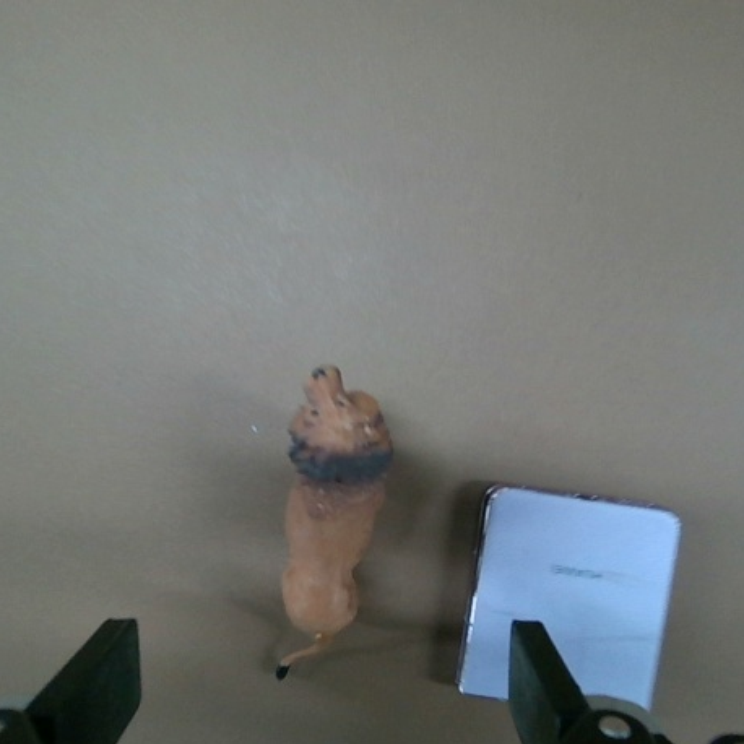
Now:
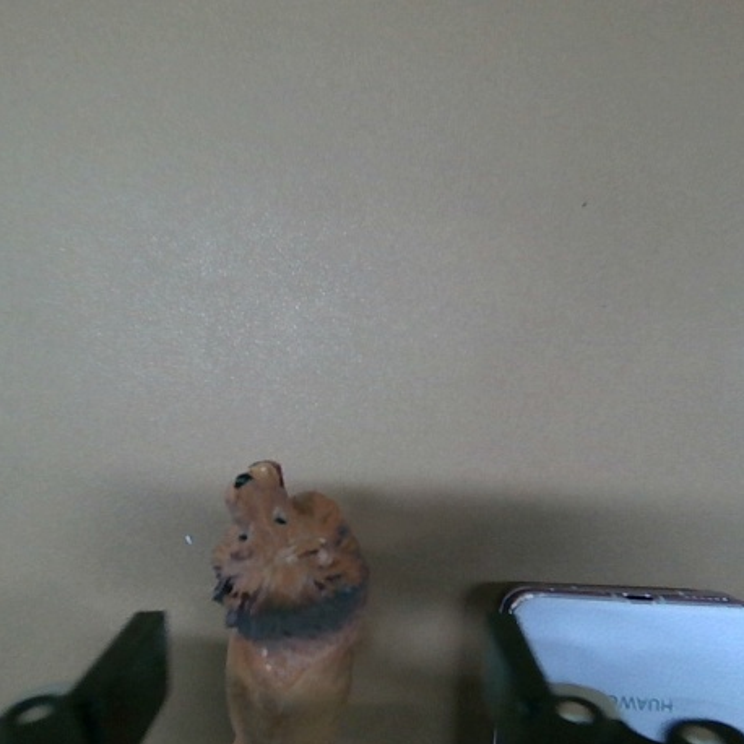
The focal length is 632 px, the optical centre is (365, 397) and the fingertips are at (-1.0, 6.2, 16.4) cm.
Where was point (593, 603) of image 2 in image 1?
[552, 498]
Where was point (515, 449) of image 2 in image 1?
[506, 382]
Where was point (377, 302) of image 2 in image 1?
[411, 261]
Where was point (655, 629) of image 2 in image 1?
[595, 520]
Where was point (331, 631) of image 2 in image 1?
[366, 483]
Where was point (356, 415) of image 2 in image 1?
[388, 346]
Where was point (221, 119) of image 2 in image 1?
[302, 104]
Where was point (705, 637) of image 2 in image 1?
[632, 529]
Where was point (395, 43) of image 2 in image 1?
[443, 52]
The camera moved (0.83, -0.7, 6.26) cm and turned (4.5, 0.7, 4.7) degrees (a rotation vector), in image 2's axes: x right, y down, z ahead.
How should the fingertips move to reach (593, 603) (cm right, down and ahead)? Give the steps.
In image 1: (552, 498)
Lens distortion: small
With the camera's turn undone = (552, 498) rotated by (-4.5, -0.7, -4.7) degrees = (556, 533)
Disparity in y = 533 - 603 = -70 px
Pixels from centre = 533 - 397 = 136 px
Depth = (focal length * move down - pixels from centre * move ahead) / disparity = (632 * (-0.7) - 136 * 6.26) / (-70) = (-442.4 - 851.36) / (-70) = -1293.76 / (-70) = 18.5 cm
Right of the camera = (x - centre x) * depth / focal length = (593 - 365) * 18.5 / 632 = 6.7 cm
Down from the camera = (y - centre y) * depth / focal length = (603 - 397) * 18.5 / 632 = 6.0 cm
From the fingertips = (right, down, depth) - fingertips = (6.7, 6.0, 18.5) - (-1.0, 6.2, 16.4) = (7.7, -0.2, 2.1) cm
Between the fingers? no
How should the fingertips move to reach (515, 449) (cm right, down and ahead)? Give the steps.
In image 1: (506, 382)
Lens distortion: small
With the camera's turn undone = (506, 382) rotated by (-4.5, -0.7, -4.7) degrees = (498, 420)
Disparity in y = 420 - 449 = -29 px
Pixels from centre = 420 - 397 = 23 px
Depth = (focal length * move down - pixels from centre * move ahead) / disparity = (632 * (-0.7) - 23 * 6.26) / (-29) = (-442.4 - 143.98) / (-29) = -586.38 / (-29) = 20.2 cm
Right of the camera = (x - centre x) * depth / focal length = (515 - 365) * 20.2 / 632 = 4.8 cm
Down from the camera = (y - centre y) * depth / focal length = (449 - 397) * 20.2 / 632 = 1.7 cm
From the fingertips = (right, down, depth) - fingertips = (4.8, 1.7, 20.2) - (-1.0, 6.2, 16.4) = (5.8, -4.5, 3.8) cm
Between the fingers? no
